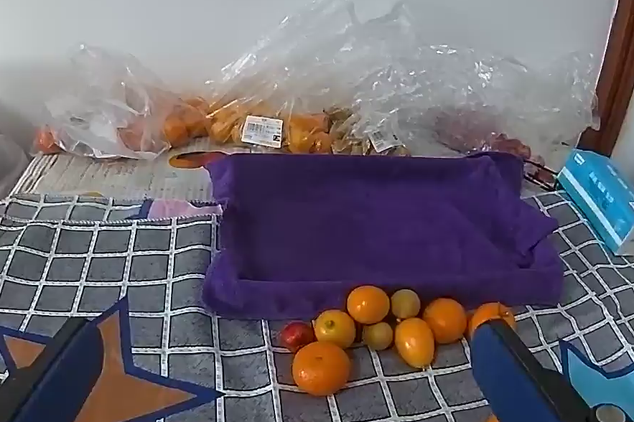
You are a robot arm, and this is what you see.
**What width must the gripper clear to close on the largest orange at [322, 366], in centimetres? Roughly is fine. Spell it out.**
Four centimetres

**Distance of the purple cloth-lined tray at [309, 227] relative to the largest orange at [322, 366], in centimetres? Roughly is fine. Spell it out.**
Eighteen centimetres

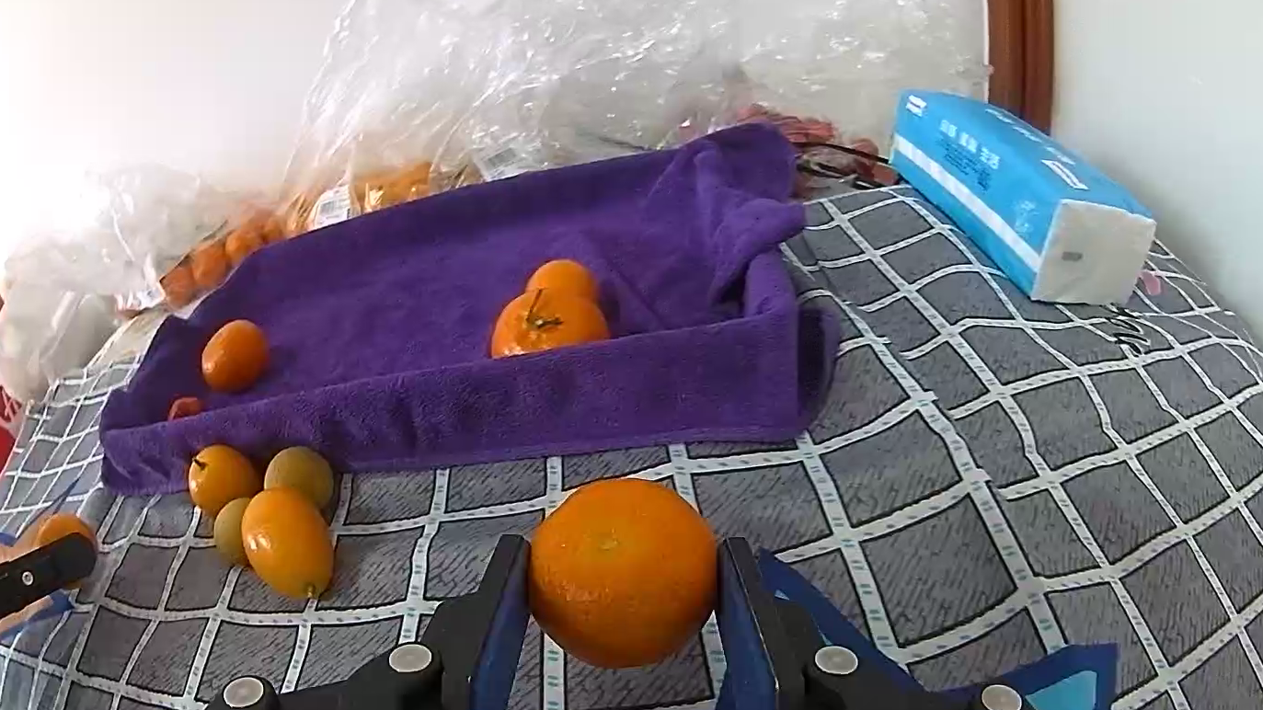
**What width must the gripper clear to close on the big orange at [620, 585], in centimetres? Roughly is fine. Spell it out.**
Four centimetres

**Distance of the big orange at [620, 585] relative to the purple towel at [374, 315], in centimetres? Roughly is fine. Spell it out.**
Twenty-five centimetres

